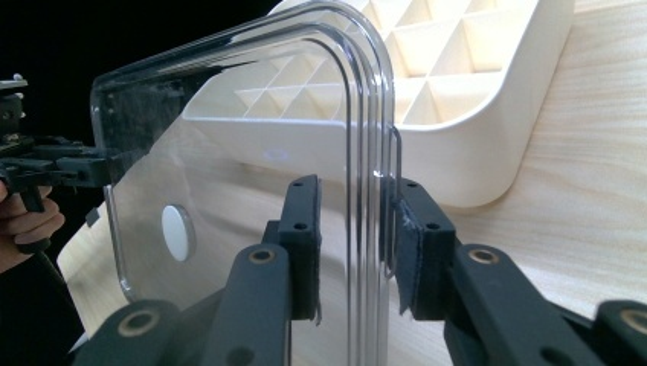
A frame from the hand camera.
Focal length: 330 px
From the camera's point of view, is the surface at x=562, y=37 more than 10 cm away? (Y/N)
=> Y
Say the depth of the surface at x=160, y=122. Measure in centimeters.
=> The surface at x=160, y=122 sits about 24.5 cm away.
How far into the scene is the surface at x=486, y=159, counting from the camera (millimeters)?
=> Close to 159 mm.
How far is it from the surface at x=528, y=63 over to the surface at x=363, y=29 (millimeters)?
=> It's about 113 mm.
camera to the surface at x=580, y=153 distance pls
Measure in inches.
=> It's about 7.1 in away.
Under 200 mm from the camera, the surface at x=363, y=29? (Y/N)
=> Y
